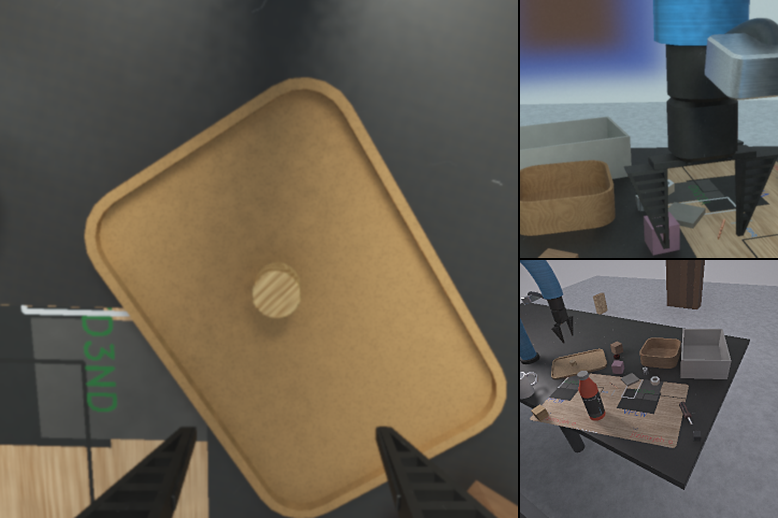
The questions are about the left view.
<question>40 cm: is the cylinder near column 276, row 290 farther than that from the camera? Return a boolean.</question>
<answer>false</answer>
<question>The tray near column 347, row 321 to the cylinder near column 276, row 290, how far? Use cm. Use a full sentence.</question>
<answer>From the tray near column 347, row 321 to the cylinder near column 276, row 290 it is 5.6 cm.</answer>
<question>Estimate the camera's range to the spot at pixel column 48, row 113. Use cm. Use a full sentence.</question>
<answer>The camera is separated from the spot at pixel column 48, row 113 by 28.4 cm.</answer>
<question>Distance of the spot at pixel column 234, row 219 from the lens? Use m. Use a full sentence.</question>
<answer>The spot at pixel column 234, row 219 has a depth from the camera of 0.288 m.</answer>
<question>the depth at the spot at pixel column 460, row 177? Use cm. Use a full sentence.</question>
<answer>Looking through the camera, the spot at pixel column 460, row 177 is about 27.6 cm away.</answer>
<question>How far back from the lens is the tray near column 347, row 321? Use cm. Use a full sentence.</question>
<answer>Looking through the camera, the tray near column 347, row 321 is about 29.7 cm away.</answer>
